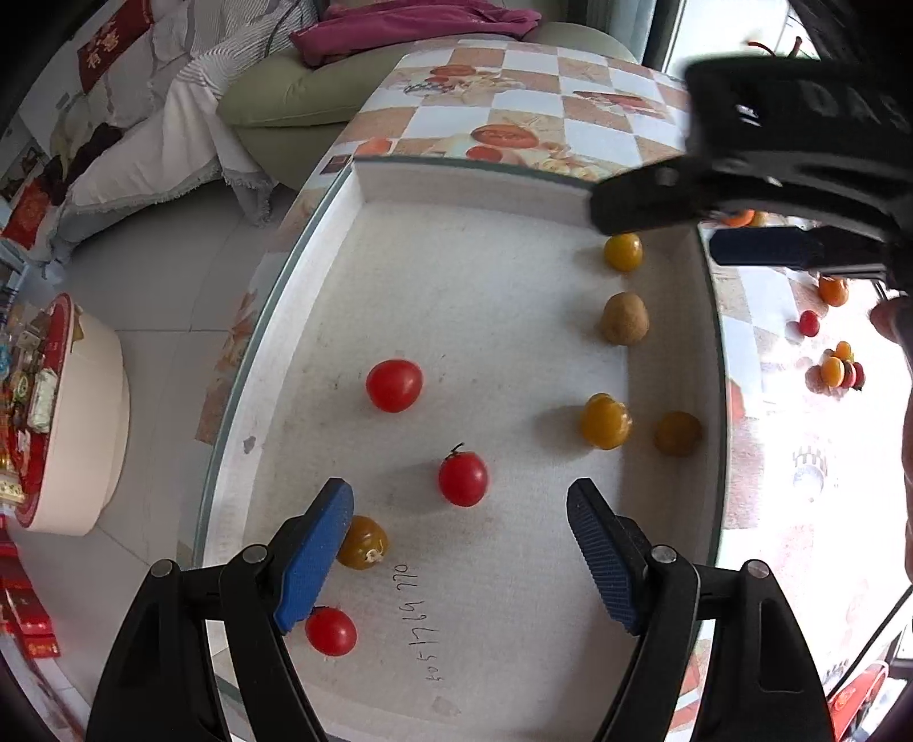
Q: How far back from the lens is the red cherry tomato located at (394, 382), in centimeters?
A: 13.8 centimeters.
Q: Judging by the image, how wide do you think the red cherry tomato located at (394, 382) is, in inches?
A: 0.9 inches.
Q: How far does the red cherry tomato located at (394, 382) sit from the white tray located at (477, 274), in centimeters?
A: 7.7 centimeters.
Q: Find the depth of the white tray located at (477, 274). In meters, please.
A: 0.176 meters.
